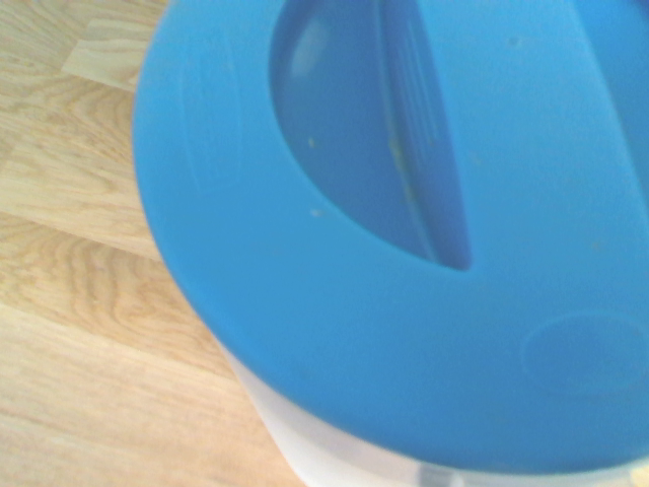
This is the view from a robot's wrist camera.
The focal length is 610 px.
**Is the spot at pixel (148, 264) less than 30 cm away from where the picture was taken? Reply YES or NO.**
NO.

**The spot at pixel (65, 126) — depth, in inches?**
15.7 in.

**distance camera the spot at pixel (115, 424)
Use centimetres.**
32.6 cm.

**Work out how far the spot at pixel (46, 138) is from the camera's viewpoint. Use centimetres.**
39.5 cm.

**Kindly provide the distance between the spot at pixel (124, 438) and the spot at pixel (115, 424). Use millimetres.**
9 mm.

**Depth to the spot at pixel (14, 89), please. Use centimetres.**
40.9 cm.

